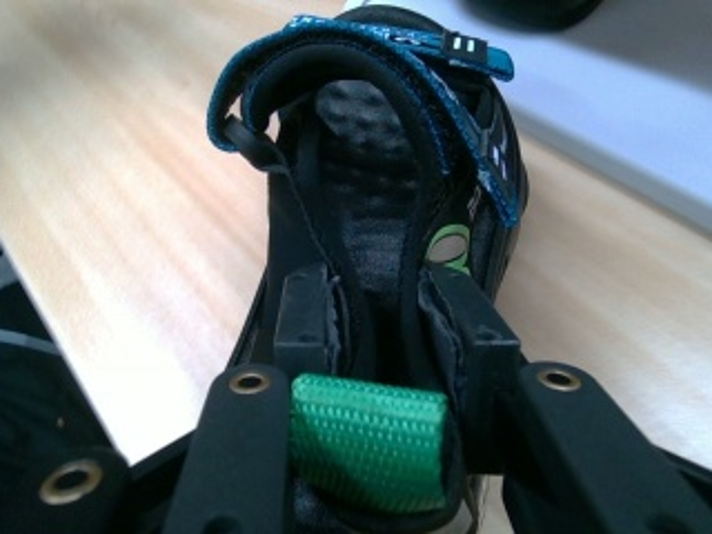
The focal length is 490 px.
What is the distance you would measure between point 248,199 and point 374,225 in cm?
13.5

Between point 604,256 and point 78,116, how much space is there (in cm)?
28.0

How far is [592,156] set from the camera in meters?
0.205

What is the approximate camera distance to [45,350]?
27.2cm

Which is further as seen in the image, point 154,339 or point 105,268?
point 105,268

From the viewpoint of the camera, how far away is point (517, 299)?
0.183 meters

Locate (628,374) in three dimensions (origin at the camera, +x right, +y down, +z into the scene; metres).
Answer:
(0.091, 0.036, 0.165)

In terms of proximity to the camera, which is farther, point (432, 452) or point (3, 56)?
point (3, 56)

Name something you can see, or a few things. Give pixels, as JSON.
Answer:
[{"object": "sandal", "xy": [386, 190]}]

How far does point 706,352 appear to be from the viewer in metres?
0.167

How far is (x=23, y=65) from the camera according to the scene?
1.002 feet

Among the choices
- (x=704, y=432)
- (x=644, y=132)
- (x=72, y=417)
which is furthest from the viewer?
(x=72, y=417)

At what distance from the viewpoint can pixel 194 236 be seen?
21.5cm

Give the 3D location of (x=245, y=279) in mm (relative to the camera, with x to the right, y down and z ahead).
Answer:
(-46, 5, 200)

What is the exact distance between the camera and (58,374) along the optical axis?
26.6cm

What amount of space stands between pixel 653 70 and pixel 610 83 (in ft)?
0.068

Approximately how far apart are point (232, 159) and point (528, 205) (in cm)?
14.0

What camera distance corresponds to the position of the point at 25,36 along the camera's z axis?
0.324m
